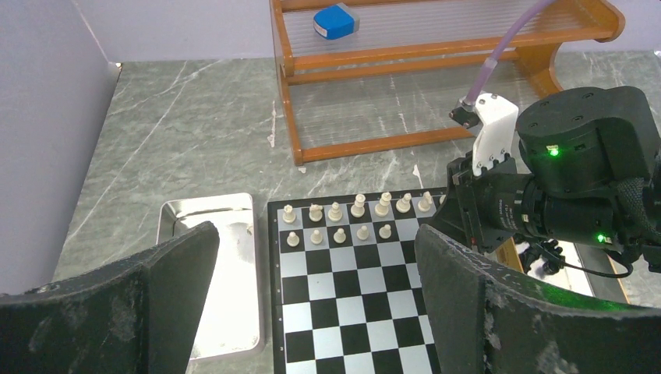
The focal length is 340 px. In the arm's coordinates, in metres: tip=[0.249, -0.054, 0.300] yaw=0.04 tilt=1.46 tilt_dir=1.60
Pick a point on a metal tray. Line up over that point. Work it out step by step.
Metal tray: pixel (206, 201)
Spot straight below the gripper: (310, 335)
Gap right in the picture ≈ -0.145 m
Gap up in the picture ≈ 0.162 m
Picture right, in the arm's axes = (cos(yaw), sin(yaw)) = (cos(0.04), sin(0.04)) = (0.999, 0.040)
Picture up, in the arm's axes = (-sin(yaw), cos(yaw)) = (-0.040, 0.999)
Move = gap right × picture right + gap up × picture up = -0.145 × (0.999, 0.040) + 0.162 × (-0.040, 0.999) = (-0.151, 0.156) m
Target = tip + move = (0.249, -0.054) + (-0.151, 0.156) = (0.098, 0.102) m
Length of the move = √((-0.151)² + 0.156²) = 0.217 m
Lined up to begin with (within 0.02 m)? 0.217 ≥ 0.02, so no
